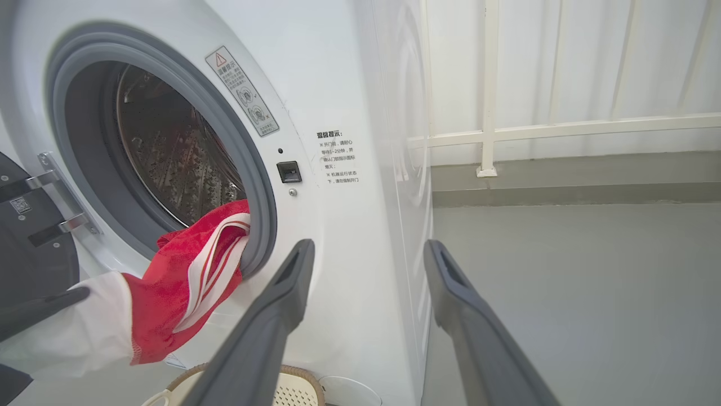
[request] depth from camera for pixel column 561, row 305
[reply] 596 mm
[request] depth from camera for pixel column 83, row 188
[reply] 395 mm
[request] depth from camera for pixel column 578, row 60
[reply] 785 mm
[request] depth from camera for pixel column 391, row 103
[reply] 263 mm
